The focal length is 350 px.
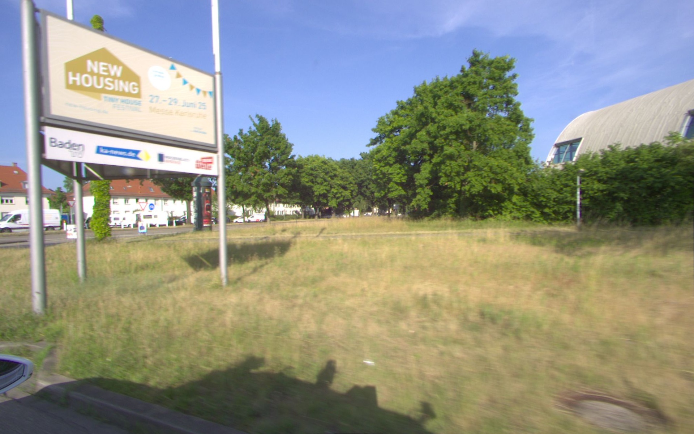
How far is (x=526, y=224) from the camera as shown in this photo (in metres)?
24.2

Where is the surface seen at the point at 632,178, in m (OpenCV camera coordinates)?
(16.58, -2.52, 20.64)

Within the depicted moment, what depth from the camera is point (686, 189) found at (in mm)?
20326

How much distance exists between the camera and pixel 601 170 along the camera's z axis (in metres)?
21.1

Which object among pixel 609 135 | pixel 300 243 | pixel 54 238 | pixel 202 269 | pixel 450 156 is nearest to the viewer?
pixel 202 269

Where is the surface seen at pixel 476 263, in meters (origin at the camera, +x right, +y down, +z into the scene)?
(3.63, 1.07, 10.00)

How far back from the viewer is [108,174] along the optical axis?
26.2 ft

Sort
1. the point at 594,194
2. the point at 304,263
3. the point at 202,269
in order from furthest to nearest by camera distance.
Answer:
1. the point at 594,194
2. the point at 304,263
3. the point at 202,269

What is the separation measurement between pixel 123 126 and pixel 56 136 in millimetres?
1000

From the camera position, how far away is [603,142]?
144 feet

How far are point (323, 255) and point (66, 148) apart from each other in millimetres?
8030

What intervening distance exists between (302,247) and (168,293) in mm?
7874

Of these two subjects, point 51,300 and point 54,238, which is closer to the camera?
point 51,300

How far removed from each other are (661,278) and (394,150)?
28418 mm

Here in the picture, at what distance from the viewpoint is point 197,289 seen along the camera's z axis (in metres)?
7.15

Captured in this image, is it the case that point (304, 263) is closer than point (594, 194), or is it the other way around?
point (304, 263)

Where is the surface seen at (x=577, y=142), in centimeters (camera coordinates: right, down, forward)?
(3144, -1068, 4845)

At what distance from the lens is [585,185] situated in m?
22.1

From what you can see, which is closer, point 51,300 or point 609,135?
point 51,300

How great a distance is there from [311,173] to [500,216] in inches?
1094

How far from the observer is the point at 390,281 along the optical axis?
783 centimetres

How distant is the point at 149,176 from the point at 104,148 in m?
2.14

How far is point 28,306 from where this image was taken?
18.1 feet
